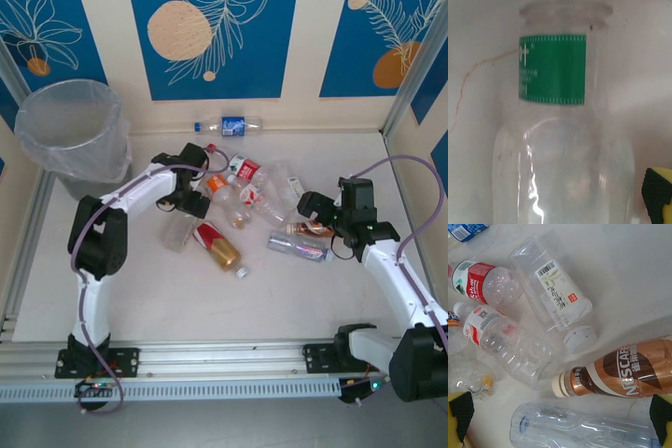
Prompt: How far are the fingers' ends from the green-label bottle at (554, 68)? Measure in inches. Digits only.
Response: 2

